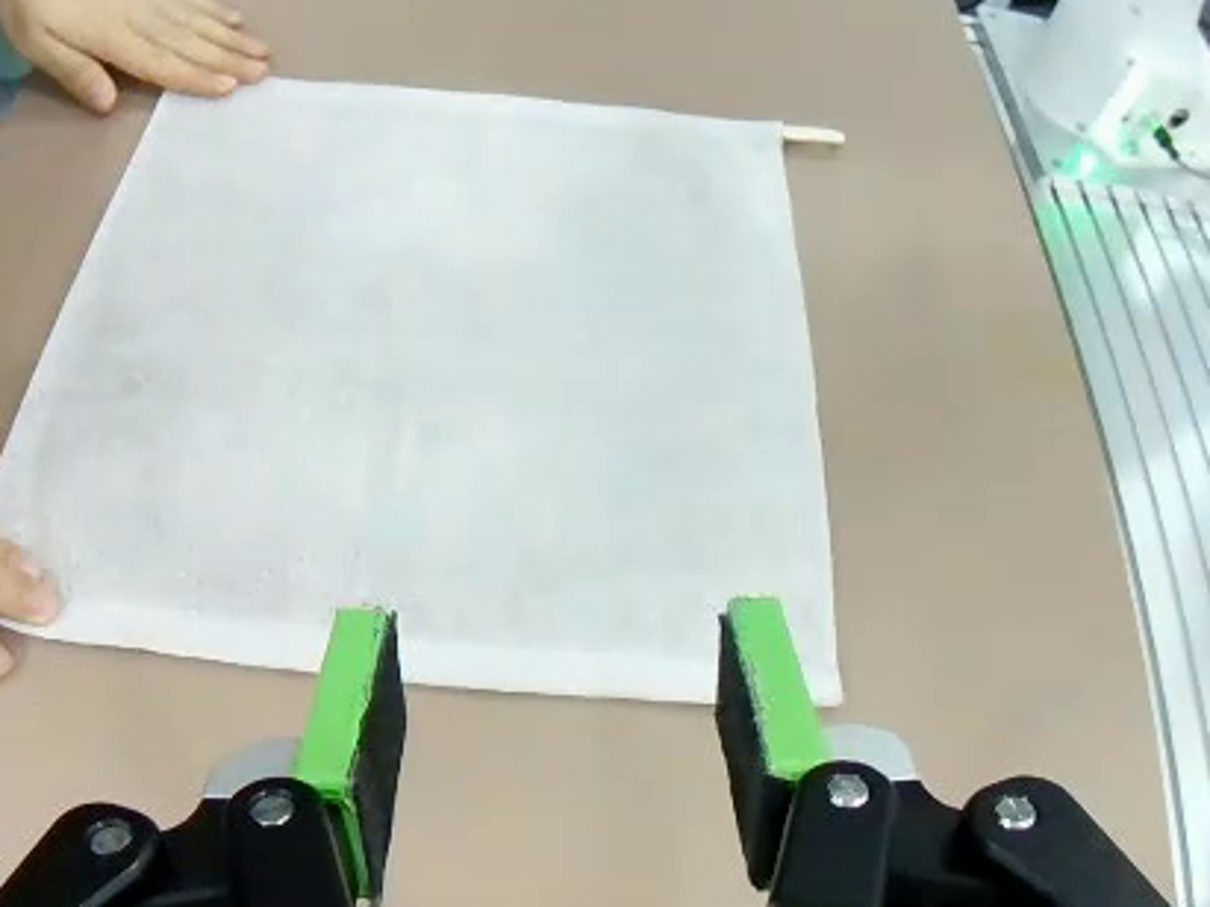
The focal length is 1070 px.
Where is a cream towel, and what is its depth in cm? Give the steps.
Location: (446, 357)
Opposite edges: (42, 359), (817, 416)
Apparent size = sqrt((817 - 42)^2 + (416 - 359)^2) = 777 px
Real size ≈ 35.8 cm
Depth = focal length * real size / apparent size = 1070 * 35.8 / 777 = 49.3 cm
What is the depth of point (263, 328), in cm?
47.7
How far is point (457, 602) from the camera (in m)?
0.41
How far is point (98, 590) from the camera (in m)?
0.39
